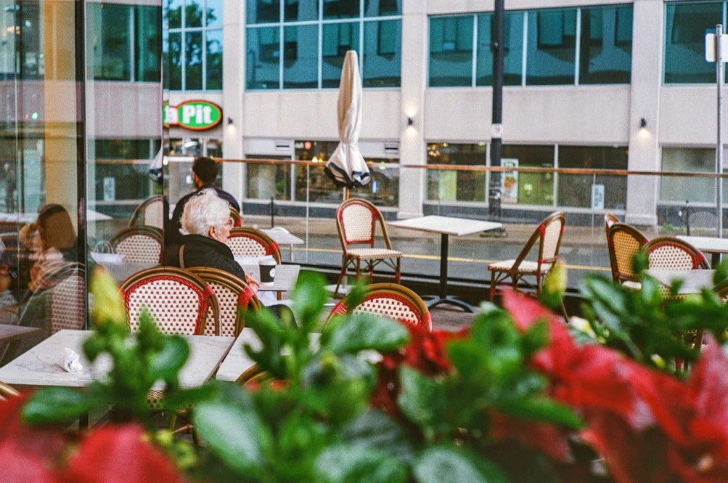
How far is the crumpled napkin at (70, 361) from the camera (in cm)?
249.8
